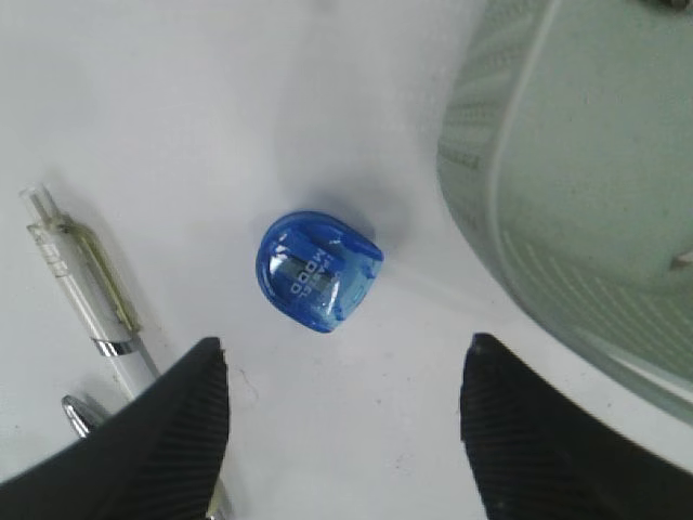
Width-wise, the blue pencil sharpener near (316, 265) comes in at 0.040 m.
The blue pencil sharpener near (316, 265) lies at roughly 0.178 m from the camera.
